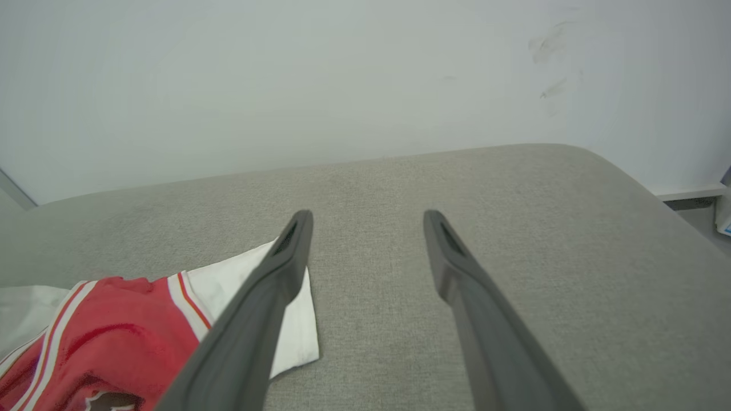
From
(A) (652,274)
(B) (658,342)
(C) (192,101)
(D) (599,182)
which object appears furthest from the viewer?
(C) (192,101)

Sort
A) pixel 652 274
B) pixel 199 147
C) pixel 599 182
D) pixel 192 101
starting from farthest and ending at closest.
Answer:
pixel 199 147
pixel 192 101
pixel 599 182
pixel 652 274

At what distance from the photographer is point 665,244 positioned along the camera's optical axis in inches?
10.25

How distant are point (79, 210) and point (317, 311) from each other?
1.718 feet

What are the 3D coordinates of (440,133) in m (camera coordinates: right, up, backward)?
(0.169, 0.154, -0.619)

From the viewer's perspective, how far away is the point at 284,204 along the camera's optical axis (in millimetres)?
379

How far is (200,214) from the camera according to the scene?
386 millimetres

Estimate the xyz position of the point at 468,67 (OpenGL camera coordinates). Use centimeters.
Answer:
(20.3, 26.4, -54.1)

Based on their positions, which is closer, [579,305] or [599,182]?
[579,305]

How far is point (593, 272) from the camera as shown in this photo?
24.4cm

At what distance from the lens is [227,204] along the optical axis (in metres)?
0.401

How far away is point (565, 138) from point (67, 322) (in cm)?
83.3

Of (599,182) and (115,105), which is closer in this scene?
(599,182)

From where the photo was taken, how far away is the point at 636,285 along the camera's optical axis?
0.229 m

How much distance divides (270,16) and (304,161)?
0.294 metres

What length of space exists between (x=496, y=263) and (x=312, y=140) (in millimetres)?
487

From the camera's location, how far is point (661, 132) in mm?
605

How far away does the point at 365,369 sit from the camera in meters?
0.203

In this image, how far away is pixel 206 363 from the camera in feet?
0.184

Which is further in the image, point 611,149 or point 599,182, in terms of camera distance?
point 611,149

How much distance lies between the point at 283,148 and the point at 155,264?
391 mm

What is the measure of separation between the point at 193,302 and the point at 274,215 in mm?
141

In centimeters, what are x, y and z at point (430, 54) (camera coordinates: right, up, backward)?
(12.7, 28.4, -53.0)
